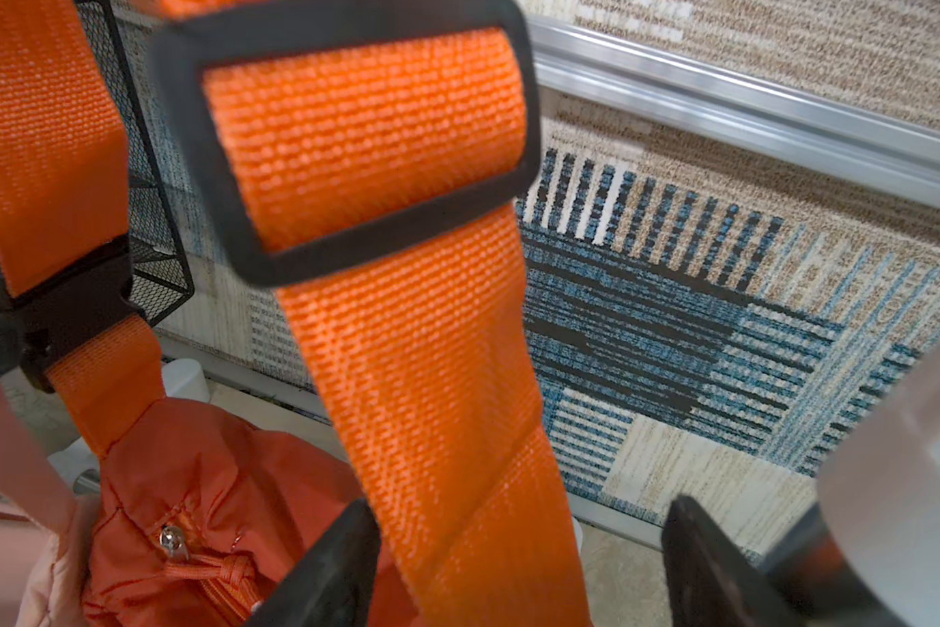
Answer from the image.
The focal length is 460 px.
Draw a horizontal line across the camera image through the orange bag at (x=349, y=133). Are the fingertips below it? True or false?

true

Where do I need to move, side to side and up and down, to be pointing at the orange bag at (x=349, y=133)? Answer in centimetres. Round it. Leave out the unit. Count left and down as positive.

[2, -8]

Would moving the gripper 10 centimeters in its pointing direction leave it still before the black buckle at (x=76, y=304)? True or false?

false

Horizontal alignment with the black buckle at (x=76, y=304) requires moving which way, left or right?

left

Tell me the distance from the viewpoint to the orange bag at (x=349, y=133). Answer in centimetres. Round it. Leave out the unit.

6

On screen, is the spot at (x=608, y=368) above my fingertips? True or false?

true

